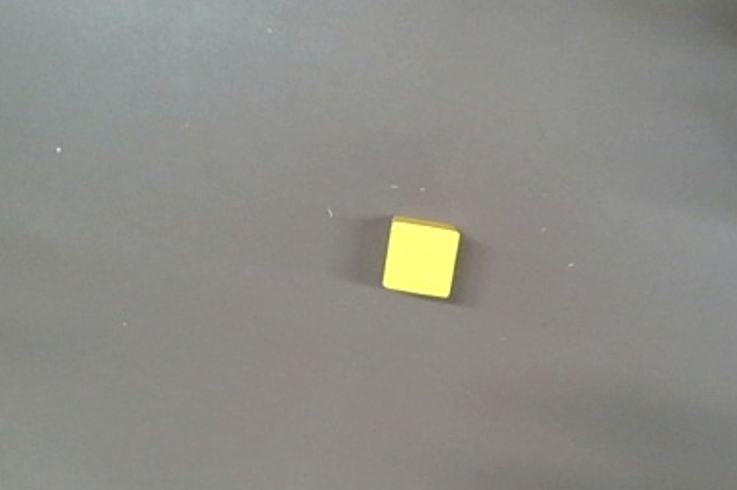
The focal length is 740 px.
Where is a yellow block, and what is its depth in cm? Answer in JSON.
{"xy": [420, 255], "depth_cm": 53.9}
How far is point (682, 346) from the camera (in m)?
0.589
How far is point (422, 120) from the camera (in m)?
0.563
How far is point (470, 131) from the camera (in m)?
0.564
